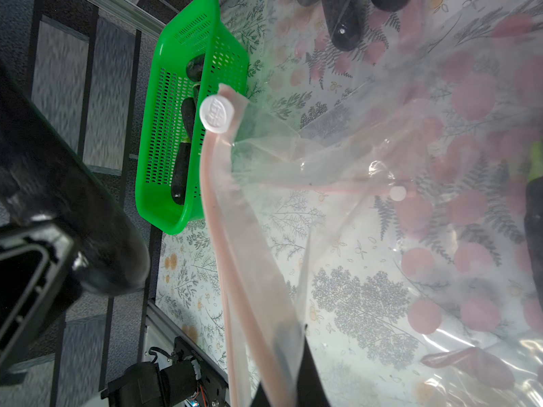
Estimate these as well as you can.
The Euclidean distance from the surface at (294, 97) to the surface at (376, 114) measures 0.138m.
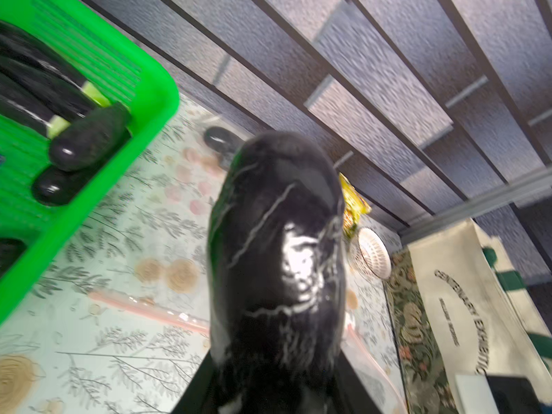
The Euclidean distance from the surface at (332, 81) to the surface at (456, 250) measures 0.411m.
